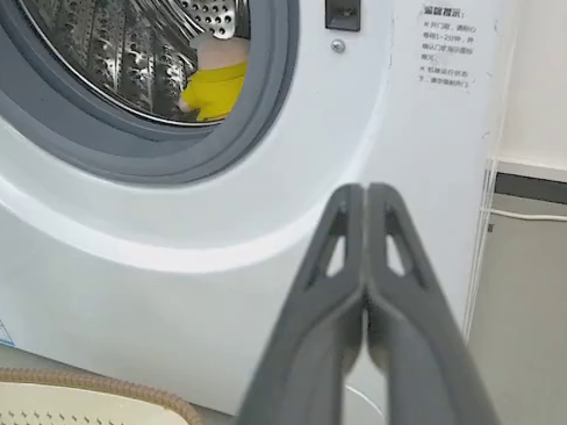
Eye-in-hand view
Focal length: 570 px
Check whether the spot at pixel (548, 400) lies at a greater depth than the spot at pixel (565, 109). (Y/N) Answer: N
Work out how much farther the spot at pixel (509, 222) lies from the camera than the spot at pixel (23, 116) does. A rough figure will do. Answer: 0.36 meters
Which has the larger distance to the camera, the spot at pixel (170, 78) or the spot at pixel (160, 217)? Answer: the spot at pixel (170, 78)
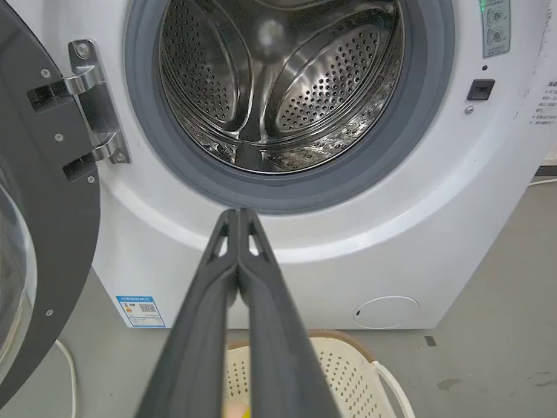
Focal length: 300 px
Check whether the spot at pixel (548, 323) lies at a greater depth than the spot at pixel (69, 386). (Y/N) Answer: Y
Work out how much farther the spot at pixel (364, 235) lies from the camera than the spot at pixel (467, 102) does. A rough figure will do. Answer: 0.11 meters
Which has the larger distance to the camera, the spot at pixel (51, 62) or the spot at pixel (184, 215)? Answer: the spot at pixel (184, 215)
